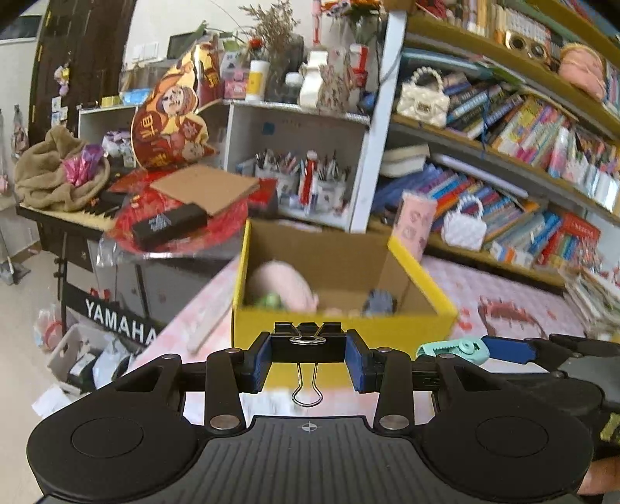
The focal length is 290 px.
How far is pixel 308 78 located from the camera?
0.575 metres

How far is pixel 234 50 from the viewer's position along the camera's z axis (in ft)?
2.591

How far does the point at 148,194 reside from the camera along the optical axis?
2.179 feet

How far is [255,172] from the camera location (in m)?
0.915

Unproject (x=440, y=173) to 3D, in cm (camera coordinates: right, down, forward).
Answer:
(36.7, -26.7, 73.3)

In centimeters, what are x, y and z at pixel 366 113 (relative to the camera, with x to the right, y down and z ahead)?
(14.6, -40.6, 67.5)

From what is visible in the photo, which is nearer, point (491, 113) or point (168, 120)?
point (491, 113)

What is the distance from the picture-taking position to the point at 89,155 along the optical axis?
0.692 meters

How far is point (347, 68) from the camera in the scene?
0.602m

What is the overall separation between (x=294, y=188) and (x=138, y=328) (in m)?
0.720

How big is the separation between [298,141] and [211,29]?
62.8cm

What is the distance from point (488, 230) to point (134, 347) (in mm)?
1265

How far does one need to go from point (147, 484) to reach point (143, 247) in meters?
0.566

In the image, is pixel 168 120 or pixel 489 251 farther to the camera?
pixel 489 251

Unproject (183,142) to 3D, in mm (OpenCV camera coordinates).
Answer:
(-369, -366, 727)

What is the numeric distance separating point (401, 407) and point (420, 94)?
732 millimetres

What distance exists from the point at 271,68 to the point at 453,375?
89.5cm

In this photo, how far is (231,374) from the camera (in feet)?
0.271

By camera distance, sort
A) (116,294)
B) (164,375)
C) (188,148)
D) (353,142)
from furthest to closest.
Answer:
(116,294) → (353,142) → (188,148) → (164,375)

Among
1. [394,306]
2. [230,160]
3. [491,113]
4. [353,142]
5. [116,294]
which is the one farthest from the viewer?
[116,294]

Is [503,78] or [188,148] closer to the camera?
[503,78]

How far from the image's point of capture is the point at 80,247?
57.47 inches

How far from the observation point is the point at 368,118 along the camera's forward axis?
662mm
